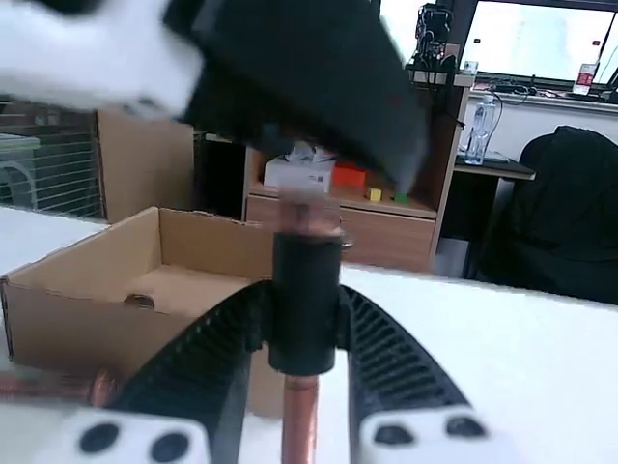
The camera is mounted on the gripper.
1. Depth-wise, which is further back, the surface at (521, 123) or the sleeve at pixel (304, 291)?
The surface at (521, 123)
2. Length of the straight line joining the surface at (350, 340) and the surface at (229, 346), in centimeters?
2.9 cm
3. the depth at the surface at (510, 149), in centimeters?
191.2 cm
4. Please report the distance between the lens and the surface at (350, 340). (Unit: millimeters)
106 mm
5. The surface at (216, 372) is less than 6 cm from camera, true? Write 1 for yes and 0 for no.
0
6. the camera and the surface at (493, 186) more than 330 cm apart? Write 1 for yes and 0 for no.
0
